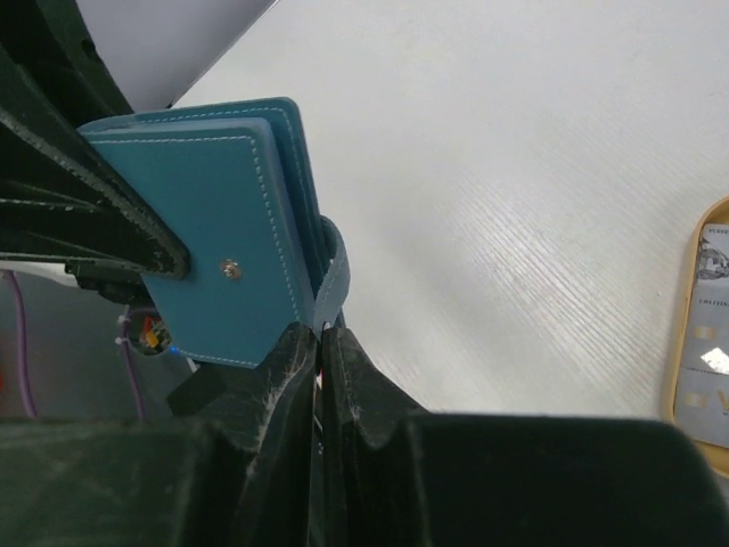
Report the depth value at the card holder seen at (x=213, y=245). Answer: 168 millimetres
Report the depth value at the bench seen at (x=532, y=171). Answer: 446 millimetres
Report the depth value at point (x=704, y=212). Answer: 352 millimetres
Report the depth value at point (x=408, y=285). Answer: 463 millimetres
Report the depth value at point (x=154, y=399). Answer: 541 millimetres
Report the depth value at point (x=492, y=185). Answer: 456 millimetres
